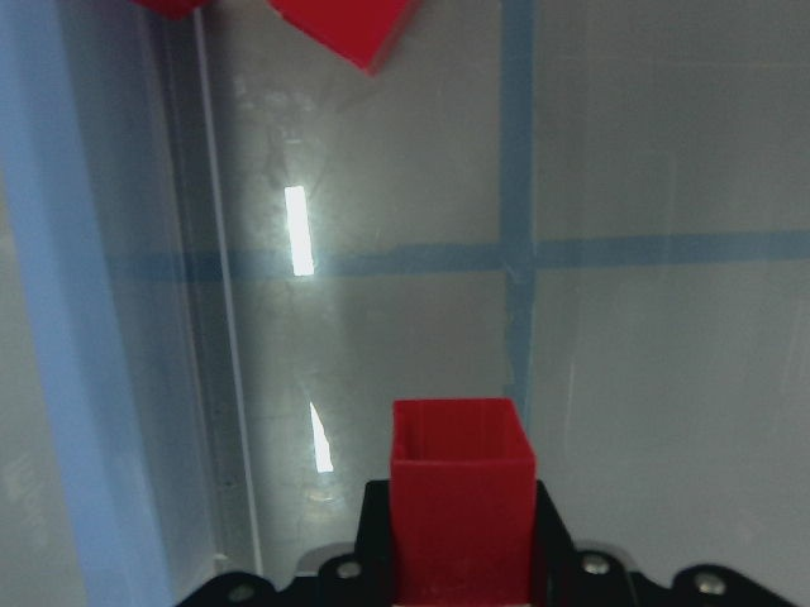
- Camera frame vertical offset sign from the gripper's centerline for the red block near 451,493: Up
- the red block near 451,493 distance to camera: 114 millimetres
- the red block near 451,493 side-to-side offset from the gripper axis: Left 4 millimetres
